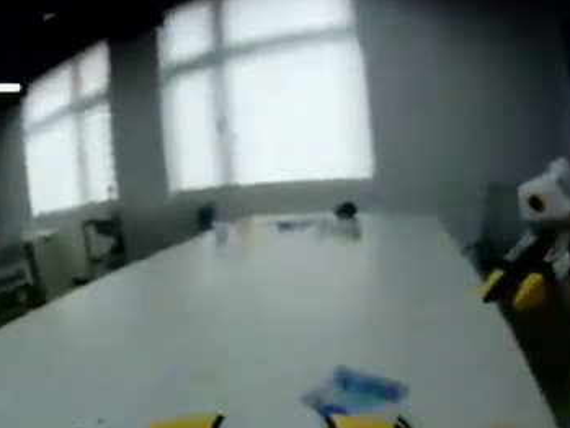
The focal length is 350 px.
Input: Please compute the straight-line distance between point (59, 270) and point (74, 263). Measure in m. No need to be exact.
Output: I get 0.19 m.
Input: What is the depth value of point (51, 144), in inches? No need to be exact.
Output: Maybe 131 in.
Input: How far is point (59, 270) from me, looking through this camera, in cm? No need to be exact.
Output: Point (59, 270) sits about 273 cm away.
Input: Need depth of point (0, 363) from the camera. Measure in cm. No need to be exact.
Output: It's roughly 49 cm from the lens.
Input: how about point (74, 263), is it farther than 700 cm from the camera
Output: no
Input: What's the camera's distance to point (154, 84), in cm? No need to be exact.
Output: The camera is 284 cm from point (154, 84).
